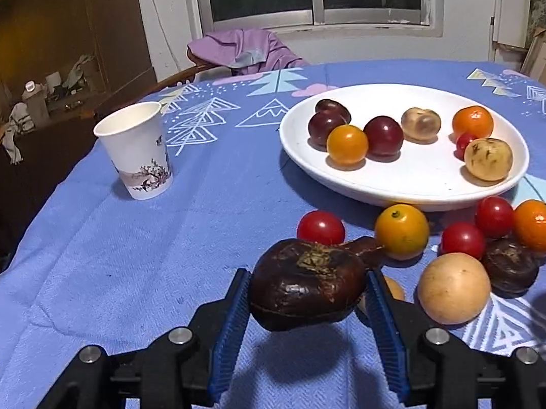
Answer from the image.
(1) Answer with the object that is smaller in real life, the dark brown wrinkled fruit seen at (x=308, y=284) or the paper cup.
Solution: the dark brown wrinkled fruit
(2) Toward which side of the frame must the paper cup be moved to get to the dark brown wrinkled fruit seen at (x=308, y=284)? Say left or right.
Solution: right
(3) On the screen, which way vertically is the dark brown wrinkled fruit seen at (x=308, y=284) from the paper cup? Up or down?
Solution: down
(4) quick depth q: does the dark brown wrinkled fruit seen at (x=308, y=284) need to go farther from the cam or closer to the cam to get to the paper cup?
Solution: farther
